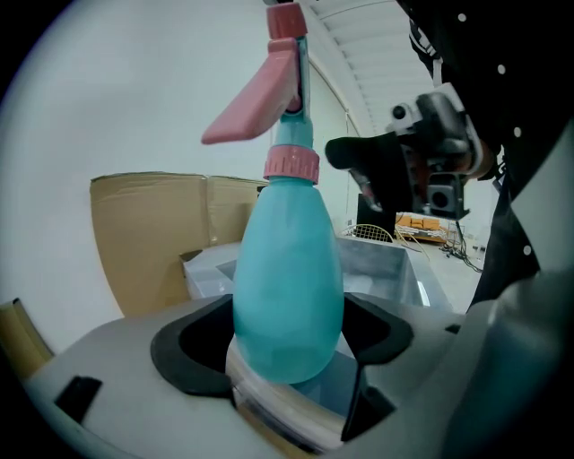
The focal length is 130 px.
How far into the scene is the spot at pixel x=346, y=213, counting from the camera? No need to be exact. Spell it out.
Two hundred eleven centimetres.
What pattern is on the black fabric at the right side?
It has small white polka dots scattered over it.
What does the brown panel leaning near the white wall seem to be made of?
Cardboard.
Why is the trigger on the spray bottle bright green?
The trigger is actually pink, not green.
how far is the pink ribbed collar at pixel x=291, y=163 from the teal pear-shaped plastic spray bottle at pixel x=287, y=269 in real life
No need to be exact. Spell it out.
Six centimetres.
